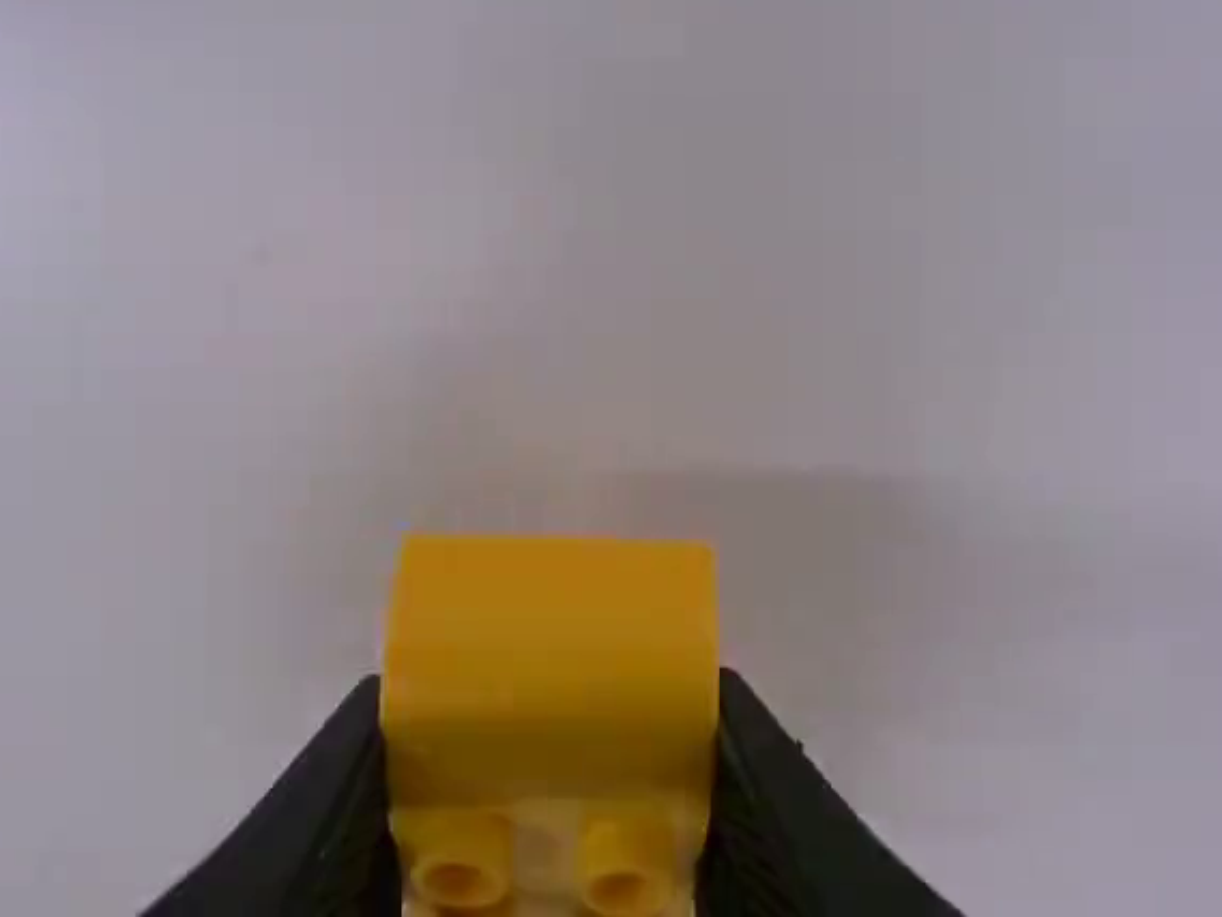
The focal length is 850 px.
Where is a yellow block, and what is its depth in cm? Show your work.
Location: (550, 692)
Endpoints: (383, 726), (714, 726)
Apparent span = 714 − 383 = 331 px
Real span ≈ 3.1 cm
Depth = focal length × real span ÷ apparent span = 850 × 3.1 ÷ 331 = 8.0 cm
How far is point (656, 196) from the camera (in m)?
0.10
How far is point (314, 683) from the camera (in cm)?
12.1
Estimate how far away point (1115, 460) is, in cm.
10.6
